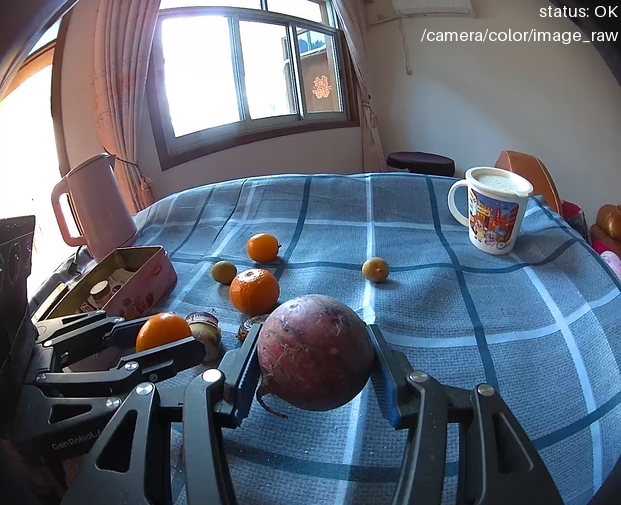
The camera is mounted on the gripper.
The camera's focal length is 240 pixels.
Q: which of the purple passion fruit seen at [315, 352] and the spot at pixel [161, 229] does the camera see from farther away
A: the spot at pixel [161, 229]
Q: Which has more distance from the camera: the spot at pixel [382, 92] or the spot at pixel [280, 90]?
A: the spot at pixel [382, 92]
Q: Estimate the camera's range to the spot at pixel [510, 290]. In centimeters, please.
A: ~19.1 centimeters
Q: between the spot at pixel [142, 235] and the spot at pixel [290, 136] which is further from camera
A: the spot at pixel [290, 136]
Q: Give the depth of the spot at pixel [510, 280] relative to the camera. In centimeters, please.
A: ~20.3 centimeters
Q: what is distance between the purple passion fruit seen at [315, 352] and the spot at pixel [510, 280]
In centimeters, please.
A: ~25.8 centimeters
